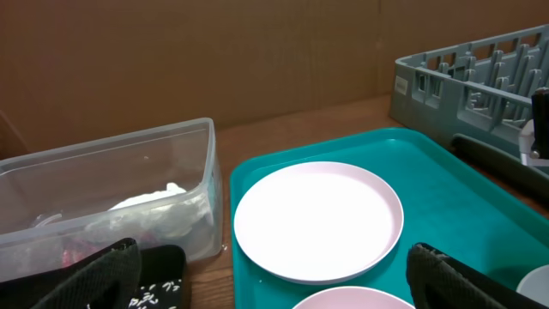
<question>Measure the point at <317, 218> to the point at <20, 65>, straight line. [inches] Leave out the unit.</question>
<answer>24.2</answer>
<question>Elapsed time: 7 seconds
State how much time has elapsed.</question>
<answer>The elapsed time is 7 seconds.</answer>
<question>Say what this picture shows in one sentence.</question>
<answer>A white oval plate sits on a teal tray on a brown surface, with a clear plastic bin on the left and a grey rack on the right.</answer>
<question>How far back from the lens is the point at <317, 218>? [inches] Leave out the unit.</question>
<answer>12.9</answer>
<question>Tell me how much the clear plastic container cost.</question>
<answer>Can't tell from the photo.</answer>
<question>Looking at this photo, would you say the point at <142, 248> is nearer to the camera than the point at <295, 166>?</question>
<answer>yes</answer>
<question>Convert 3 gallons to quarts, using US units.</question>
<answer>Three US gallons is 12 quarts.</answer>
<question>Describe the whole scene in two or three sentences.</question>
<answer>A teal tray holding a white oval plate and part of another pale dish rests on a brown surface. A clear plastic container with some items inside is on the left, and a grey slotted rack is at the upper right. Dark gripper parts show along the bottom edge, and a plain brown panel fills the background.</answer>
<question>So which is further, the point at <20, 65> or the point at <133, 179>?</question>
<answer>point at <20, 65></answer>
